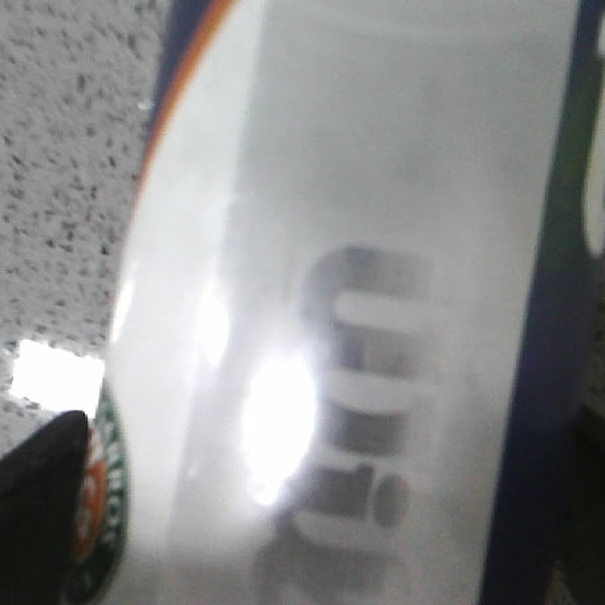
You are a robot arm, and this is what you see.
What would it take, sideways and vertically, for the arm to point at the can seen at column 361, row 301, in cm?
right 0; up 4
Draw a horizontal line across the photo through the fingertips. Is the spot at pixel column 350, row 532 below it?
yes
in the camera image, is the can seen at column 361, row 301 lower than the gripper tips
no
